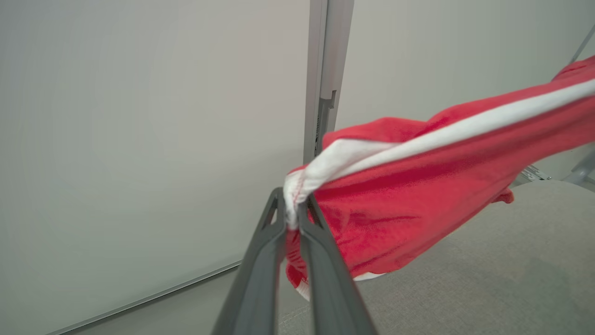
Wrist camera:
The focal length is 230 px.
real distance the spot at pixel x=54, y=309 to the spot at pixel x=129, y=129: 0.432 m
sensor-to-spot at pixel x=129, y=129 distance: 0.308 m
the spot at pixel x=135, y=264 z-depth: 0.452 m
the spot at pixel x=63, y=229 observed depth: 0.342 m
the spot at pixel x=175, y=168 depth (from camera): 0.373 m
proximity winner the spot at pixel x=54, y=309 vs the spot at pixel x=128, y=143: The spot at pixel x=128, y=143
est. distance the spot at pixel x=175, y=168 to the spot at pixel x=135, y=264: 0.244 m
